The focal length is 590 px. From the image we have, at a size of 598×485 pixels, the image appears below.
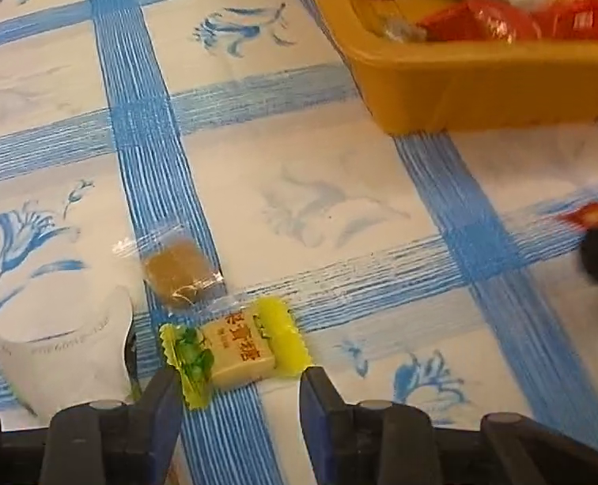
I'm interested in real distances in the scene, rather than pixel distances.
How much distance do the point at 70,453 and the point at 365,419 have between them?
5.1 centimetres

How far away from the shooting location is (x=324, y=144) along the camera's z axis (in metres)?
0.261

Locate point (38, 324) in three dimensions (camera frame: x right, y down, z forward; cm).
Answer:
(-9.6, 3.1, 20.3)

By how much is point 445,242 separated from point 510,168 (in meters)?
0.057

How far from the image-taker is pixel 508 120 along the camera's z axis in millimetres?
263

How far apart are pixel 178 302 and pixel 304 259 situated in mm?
51

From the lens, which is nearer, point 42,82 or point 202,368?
point 202,368

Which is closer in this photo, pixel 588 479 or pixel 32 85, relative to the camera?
pixel 588 479

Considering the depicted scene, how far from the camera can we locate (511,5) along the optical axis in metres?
0.276

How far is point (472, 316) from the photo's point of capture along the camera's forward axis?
21.5cm

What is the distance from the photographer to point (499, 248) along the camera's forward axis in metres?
0.233

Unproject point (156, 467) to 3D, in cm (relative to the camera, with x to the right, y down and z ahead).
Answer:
(-2.5, 4.0, 9.8)

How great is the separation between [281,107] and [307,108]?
12mm

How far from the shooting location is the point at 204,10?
316 mm

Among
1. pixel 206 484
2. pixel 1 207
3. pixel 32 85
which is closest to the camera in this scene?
pixel 206 484

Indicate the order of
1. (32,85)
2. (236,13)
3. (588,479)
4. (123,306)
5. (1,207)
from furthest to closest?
(236,13)
(32,85)
(1,207)
(123,306)
(588,479)

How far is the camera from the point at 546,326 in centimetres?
21.3

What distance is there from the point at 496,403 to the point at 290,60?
19.3cm

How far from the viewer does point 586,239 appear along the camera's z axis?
17.4 cm

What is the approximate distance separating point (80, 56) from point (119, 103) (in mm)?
50

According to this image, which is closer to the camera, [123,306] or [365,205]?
[123,306]

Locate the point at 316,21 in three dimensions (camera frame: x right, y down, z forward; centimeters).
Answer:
(1.1, -12.3, 31.3)

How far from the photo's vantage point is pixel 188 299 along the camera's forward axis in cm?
20.5
